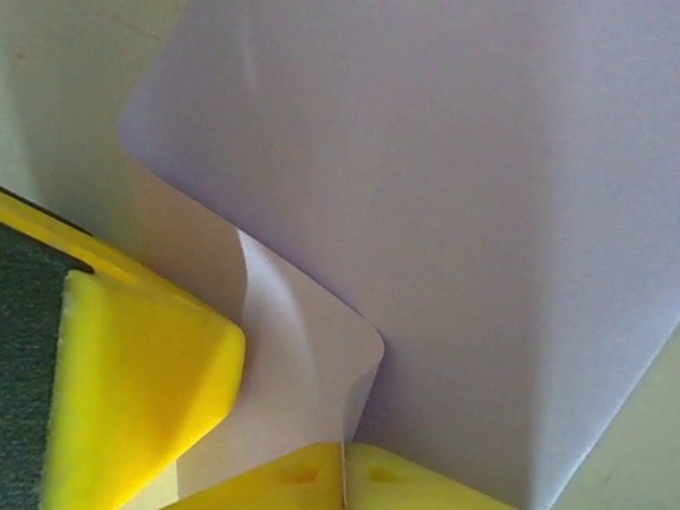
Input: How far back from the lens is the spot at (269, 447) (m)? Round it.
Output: about 0.10 m
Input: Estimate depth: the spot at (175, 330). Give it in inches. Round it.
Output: about 3 in
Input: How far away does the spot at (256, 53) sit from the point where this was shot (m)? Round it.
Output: about 0.11 m
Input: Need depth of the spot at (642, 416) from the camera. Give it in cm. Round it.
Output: about 8 cm
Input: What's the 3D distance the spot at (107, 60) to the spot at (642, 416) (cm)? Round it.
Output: about 12 cm
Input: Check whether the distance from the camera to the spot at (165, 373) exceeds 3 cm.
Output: yes
